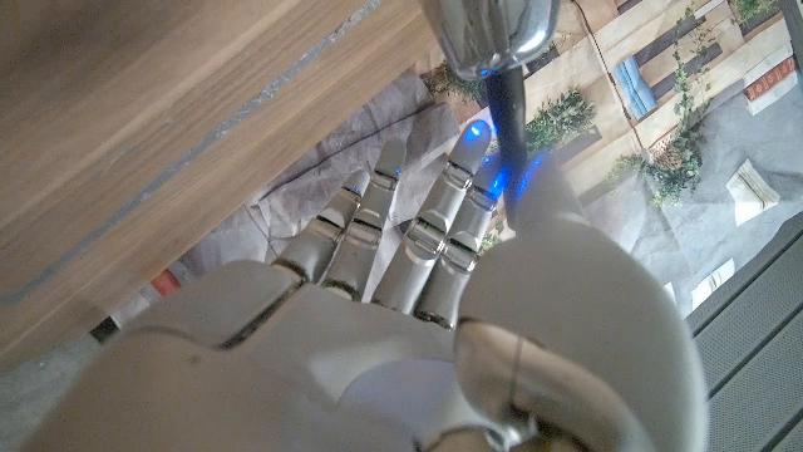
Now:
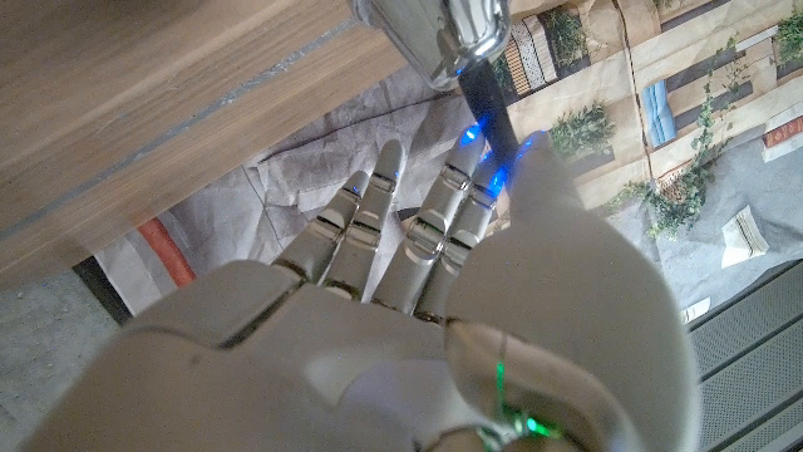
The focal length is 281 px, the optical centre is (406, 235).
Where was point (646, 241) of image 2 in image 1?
[652, 212]
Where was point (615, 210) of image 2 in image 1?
[613, 186]
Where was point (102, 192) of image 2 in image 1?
[113, 240]
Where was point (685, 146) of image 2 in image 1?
[668, 113]
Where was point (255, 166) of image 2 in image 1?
[256, 204]
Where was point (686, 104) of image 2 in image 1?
[660, 74]
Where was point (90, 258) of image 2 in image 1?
[107, 319]
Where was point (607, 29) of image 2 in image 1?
[568, 21]
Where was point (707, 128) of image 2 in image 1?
[686, 93]
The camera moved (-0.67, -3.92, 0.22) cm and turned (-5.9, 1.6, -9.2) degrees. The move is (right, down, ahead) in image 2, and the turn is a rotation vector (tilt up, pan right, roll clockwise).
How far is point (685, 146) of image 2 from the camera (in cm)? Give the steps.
Same point in image 1: (668, 113)
Lens distortion: small, but non-square pixels can throw off triangulation
Depth by eye ≈ 61.1 cm
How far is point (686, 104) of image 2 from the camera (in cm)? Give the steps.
Same point in image 1: (660, 74)
Lens distortion: small, but non-square pixels can throw off triangulation
Depth by eye ≈ 59.5 cm
